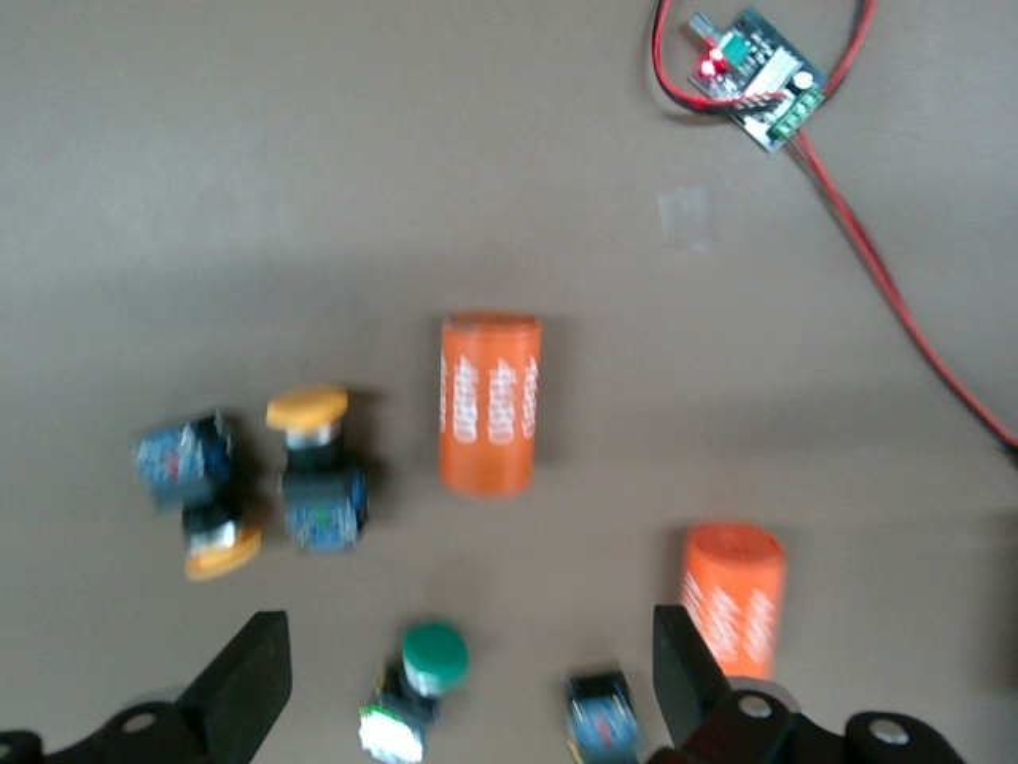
Tell me how wide the green button at column 430, row 667 is.
36 mm
Depth to the green button at column 430, row 667, please.
329 mm
